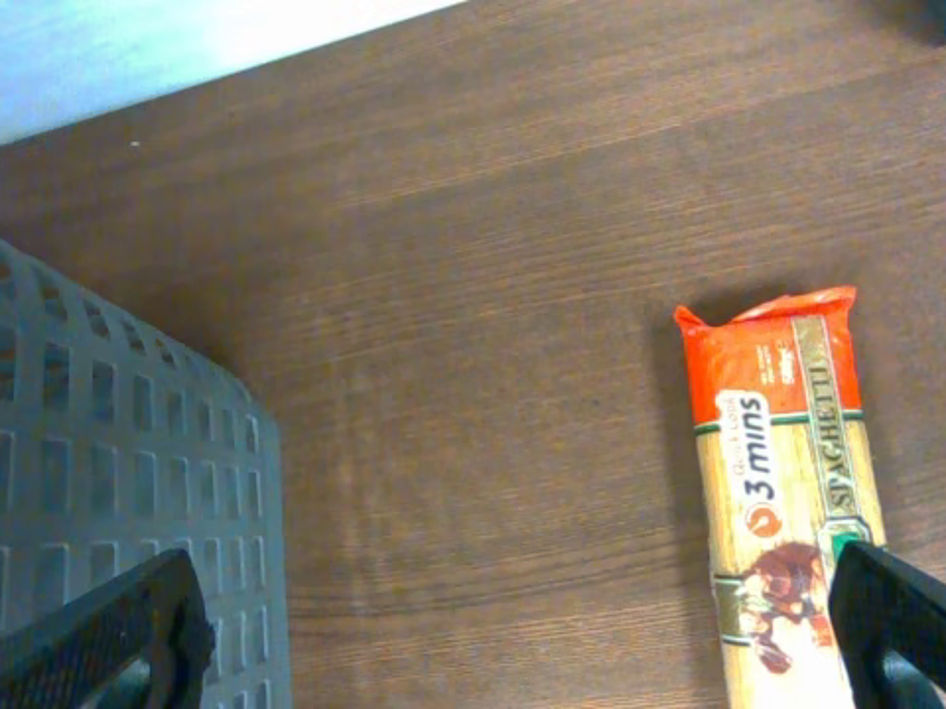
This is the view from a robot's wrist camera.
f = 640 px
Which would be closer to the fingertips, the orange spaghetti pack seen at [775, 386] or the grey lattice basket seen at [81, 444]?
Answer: grey lattice basket
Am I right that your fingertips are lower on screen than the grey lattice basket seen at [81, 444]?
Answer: yes
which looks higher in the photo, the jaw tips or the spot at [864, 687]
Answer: the jaw tips
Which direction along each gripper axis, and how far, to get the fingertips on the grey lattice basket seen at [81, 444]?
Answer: left 15.8 cm, then down 5.8 cm, then forward 12.1 cm
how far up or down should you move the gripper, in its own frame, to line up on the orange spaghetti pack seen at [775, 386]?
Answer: down 8.5 cm
